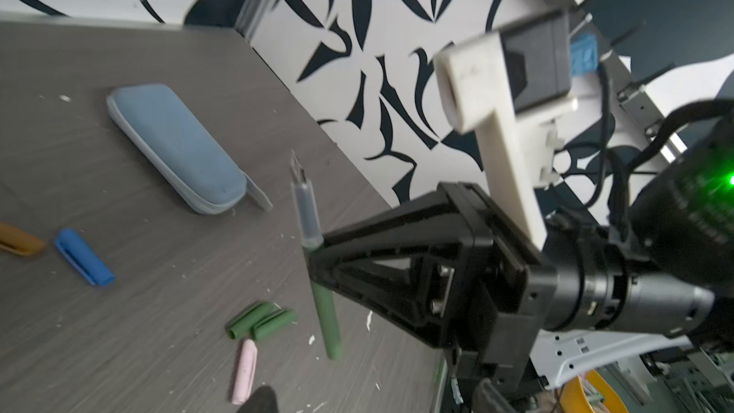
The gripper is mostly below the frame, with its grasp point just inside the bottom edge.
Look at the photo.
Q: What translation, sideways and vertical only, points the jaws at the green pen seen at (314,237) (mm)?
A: left: 27, then up: 12
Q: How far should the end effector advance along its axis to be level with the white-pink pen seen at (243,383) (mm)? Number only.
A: 154
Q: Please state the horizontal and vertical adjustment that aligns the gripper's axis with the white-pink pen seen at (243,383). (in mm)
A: left: 125, then down: 184
